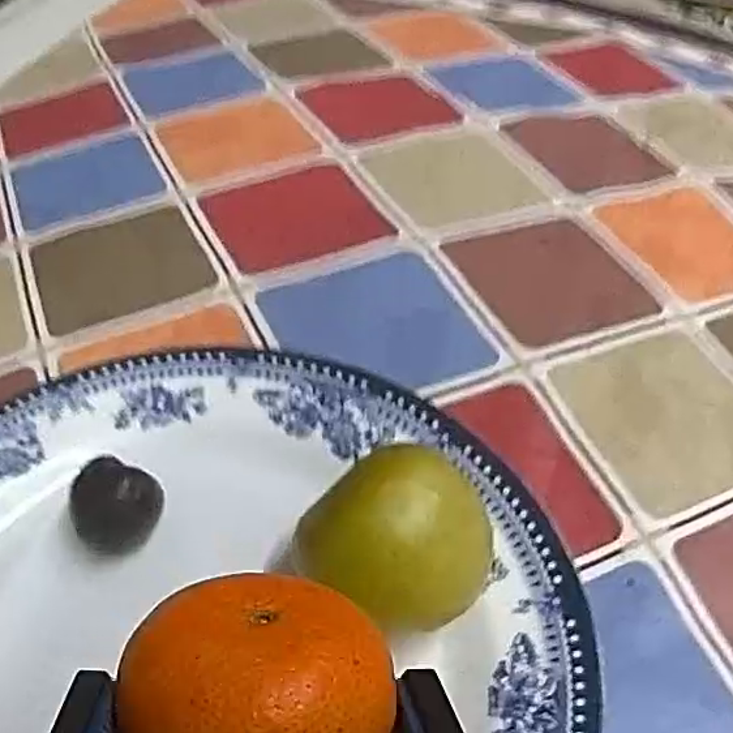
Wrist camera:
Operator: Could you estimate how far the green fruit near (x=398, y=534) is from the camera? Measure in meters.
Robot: Close to 0.179 m.
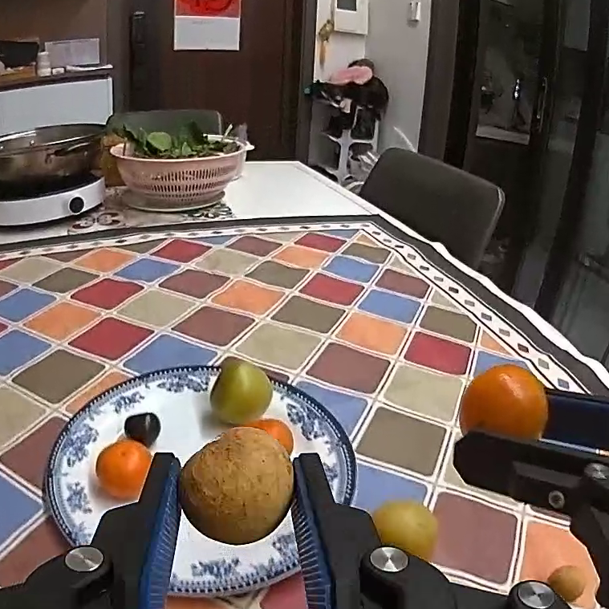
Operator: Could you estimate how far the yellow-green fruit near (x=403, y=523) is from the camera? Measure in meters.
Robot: Close to 0.257 m.
